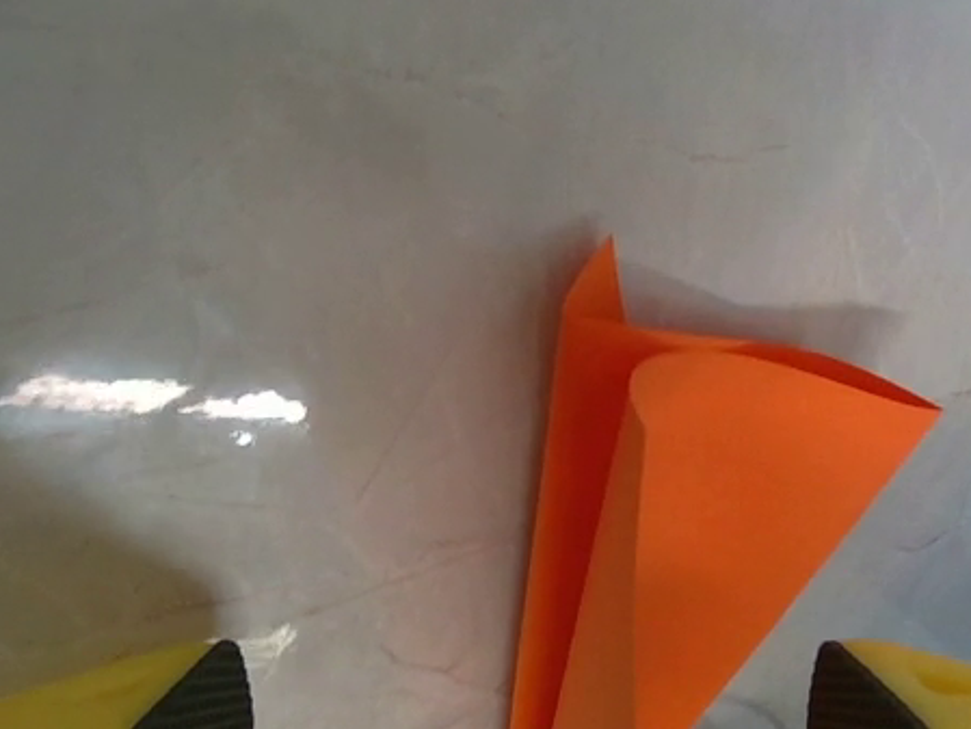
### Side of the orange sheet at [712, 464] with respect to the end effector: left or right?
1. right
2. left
1. right

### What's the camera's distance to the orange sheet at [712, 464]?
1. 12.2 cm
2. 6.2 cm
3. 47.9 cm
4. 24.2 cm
1. 12.2 cm

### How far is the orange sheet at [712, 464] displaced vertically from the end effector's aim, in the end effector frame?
Up by 0.6 cm

